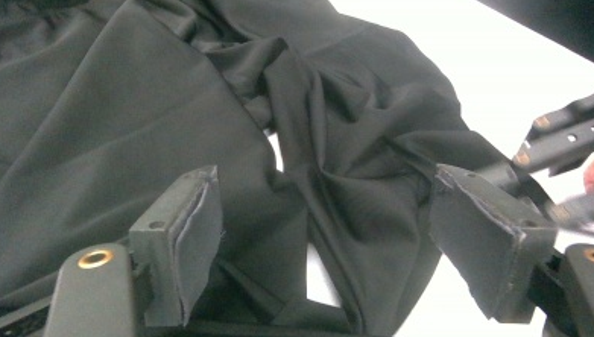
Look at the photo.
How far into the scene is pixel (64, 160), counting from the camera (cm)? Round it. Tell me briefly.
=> In this image, the depth of pixel (64, 160) is roughly 16 centimetres.
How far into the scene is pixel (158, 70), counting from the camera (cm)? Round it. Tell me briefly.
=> In this image, the depth of pixel (158, 70) is roughly 21 centimetres.
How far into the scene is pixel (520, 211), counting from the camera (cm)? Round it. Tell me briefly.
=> In this image, the depth of pixel (520, 211) is roughly 7 centimetres.
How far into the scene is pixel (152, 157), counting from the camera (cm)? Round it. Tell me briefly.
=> In this image, the depth of pixel (152, 157) is roughly 17 centimetres.
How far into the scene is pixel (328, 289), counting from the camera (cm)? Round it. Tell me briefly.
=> In this image, the depth of pixel (328, 289) is roughly 15 centimetres.
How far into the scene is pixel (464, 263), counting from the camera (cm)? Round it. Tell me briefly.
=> In this image, the depth of pixel (464, 263) is roughly 8 centimetres.
